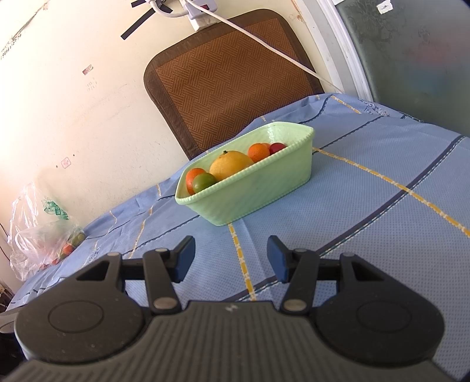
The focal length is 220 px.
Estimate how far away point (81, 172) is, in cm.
50.2
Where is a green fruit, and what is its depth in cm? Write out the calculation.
Position in the image: (204, 179)
Opposite edges: (192, 186), (213, 175)
Span in pixels = √((213 − 192)² + (186 − 175)²) = 24 px
Physical span ≈ 2.6 cm
Distance from the camera = focal length × physical span ÷ span in pixels = 220 × 2.6 ÷ 24 = 23.8 cm
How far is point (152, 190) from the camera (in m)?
0.520
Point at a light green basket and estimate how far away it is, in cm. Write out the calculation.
Position in the image: (276, 175)
Opposite edges: (184, 205), (312, 141)
Span in pixels = √((312 − 184)² + (205 − 141)²) = 143 px
Physical span ≈ 14.5 cm
Distance from the camera = focal length × physical span ÷ span in pixels = 220 × 14.5 ÷ 143 = 22.3 cm
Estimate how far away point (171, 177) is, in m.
0.527
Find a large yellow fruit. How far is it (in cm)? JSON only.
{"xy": [231, 162], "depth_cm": 25.3}
